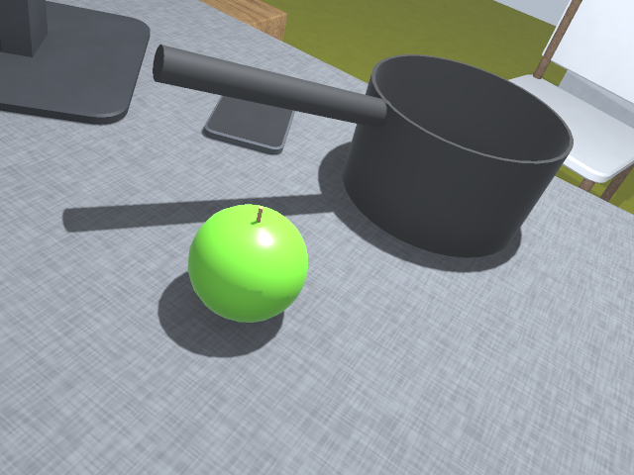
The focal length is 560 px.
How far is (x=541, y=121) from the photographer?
1.611ft

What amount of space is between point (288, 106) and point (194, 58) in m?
0.07

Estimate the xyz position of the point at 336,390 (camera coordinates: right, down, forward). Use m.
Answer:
(0.011, 0.089, 0.326)

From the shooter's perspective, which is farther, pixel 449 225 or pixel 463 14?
pixel 463 14

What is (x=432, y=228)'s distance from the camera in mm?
433

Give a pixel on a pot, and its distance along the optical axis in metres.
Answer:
(408, 159), 0.410 metres

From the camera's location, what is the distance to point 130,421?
0.28 meters

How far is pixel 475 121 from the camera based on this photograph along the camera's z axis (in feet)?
1.77

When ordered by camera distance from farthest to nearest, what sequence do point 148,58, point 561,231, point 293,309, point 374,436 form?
point 148,58, point 561,231, point 293,309, point 374,436

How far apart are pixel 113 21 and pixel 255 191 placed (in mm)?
301

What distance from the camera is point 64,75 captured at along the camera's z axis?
49.6 cm

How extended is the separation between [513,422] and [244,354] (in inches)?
6.63

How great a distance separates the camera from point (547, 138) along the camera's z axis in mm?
483

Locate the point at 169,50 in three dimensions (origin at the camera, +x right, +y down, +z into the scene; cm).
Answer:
(-8.5, -10.8, 32.4)

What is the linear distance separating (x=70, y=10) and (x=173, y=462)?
519 mm

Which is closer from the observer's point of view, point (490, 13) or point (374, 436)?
point (374, 436)

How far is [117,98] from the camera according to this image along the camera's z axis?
1.603 feet

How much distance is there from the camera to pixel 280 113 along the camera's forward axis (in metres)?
0.54
